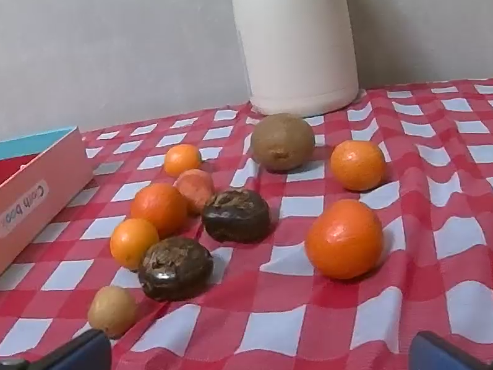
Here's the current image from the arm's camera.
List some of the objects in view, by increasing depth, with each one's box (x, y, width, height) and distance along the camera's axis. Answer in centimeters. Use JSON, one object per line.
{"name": "small tan round fruit", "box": [88, 286, 49, 51], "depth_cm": 21.7}
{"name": "orange fruit", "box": [305, 199, 79, 81], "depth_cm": 21.8}
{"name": "dark brown mushroom", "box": [138, 237, 75, 64], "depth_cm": 24.0}
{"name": "orange fruit", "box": [109, 218, 51, 53], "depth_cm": 26.8}
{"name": "dark brown mushroom", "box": [202, 189, 70, 54], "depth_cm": 27.5}
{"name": "orange fruit", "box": [130, 183, 57, 56], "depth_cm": 29.8}
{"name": "orange fruit", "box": [330, 140, 56, 51], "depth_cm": 30.1}
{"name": "orange fruit", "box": [174, 169, 41, 46], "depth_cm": 32.4}
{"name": "brown kiwi", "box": [251, 114, 64, 58], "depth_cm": 34.6}
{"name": "orange fruit", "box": [163, 144, 39, 34], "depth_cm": 37.7}

